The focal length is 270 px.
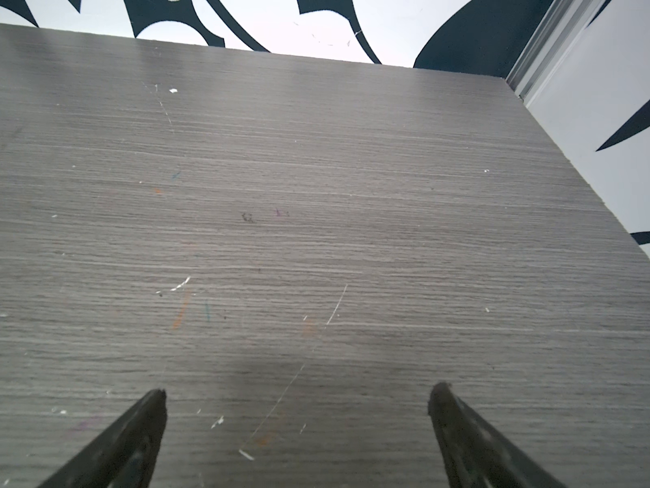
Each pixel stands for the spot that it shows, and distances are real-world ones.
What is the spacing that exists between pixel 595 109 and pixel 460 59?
0.17 meters

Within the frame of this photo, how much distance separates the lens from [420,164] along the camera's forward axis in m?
0.26

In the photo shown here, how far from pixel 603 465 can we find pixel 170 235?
0.26 m

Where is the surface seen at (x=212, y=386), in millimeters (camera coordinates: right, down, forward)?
(-55, 65, 128)

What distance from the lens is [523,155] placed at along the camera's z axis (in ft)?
0.95

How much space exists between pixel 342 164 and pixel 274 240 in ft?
0.33

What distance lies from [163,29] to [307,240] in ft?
1.22

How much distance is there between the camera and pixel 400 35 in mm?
377

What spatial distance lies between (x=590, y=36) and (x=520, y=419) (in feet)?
1.41

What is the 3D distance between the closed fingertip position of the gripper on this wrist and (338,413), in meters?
0.05

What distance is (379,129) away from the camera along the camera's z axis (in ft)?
0.93

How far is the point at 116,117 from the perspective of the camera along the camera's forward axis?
0.23 meters

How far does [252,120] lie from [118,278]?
17.7 centimetres

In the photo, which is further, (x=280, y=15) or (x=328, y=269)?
(x=280, y=15)

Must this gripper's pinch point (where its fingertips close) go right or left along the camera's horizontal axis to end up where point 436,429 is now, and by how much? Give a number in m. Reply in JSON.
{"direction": "right", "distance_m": 0.047}

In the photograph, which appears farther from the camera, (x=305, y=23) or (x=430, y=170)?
(x=305, y=23)

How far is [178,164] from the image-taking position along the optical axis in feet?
0.69

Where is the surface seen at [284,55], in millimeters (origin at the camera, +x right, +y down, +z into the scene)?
(-54, -228, 351)

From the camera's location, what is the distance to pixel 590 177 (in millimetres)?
333

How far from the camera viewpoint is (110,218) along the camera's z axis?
0.564ft

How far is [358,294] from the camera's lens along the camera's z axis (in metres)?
0.17

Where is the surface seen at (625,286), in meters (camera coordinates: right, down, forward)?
(0.209, 0.028, 0.209)

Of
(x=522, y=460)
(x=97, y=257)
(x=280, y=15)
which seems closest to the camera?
(x=522, y=460)

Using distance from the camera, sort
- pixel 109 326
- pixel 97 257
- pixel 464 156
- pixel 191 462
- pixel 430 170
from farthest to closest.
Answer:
pixel 464 156
pixel 430 170
pixel 97 257
pixel 109 326
pixel 191 462

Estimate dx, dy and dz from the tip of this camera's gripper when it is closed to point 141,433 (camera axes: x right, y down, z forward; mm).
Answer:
(-38, -6, -28)

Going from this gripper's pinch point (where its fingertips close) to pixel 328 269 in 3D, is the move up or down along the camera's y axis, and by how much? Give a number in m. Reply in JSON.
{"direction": "up", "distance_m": 0.036}

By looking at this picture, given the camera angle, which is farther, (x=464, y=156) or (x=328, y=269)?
(x=464, y=156)
